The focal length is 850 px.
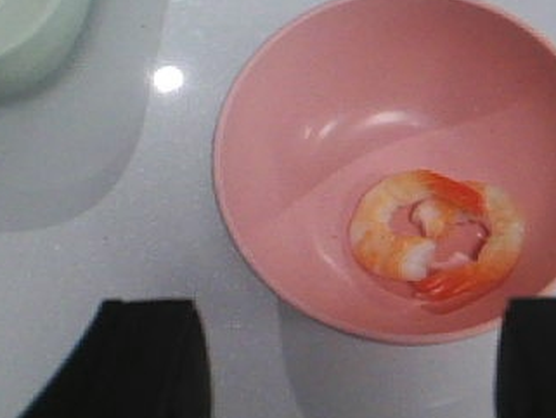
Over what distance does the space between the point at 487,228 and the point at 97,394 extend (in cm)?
24.9

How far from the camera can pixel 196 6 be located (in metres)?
0.39

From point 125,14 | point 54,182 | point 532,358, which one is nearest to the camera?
point 532,358

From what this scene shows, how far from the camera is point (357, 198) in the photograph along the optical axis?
0.34m

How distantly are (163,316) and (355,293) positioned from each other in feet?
0.73

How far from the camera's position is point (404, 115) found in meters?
0.34

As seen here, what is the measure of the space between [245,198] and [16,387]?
0.11 meters

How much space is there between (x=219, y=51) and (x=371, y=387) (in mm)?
162

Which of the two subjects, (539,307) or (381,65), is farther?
(381,65)

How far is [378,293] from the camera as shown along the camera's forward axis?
1.052 feet

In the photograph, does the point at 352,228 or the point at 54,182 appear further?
the point at 54,182

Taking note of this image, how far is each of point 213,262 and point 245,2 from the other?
0.416ft

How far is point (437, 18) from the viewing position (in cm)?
31.6

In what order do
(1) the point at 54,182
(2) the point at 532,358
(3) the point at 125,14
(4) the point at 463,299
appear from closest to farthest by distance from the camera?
1. (2) the point at 532,358
2. (4) the point at 463,299
3. (1) the point at 54,182
4. (3) the point at 125,14

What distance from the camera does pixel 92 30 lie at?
0.39 metres

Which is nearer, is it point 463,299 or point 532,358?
point 532,358

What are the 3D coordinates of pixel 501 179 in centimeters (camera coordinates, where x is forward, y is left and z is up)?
(32.4, -8.6, 1.1)

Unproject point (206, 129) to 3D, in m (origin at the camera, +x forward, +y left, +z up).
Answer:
(0.368, 0.031, 0.034)

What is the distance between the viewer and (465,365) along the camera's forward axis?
31.9 cm

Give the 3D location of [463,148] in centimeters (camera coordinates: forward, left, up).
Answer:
(33.4, -7.4, 2.4)

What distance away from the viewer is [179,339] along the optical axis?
9.8 centimetres

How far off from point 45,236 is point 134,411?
10.99 inches

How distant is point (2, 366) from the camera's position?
336 mm
